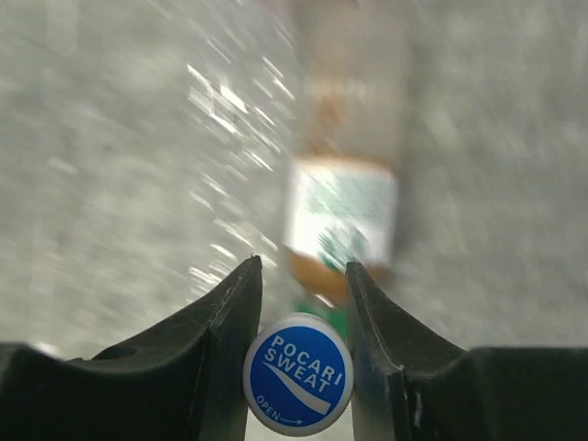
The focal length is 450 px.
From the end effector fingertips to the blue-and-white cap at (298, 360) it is 4.4 cm.
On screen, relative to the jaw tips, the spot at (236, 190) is higher.
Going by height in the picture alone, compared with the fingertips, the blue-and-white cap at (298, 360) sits lower.
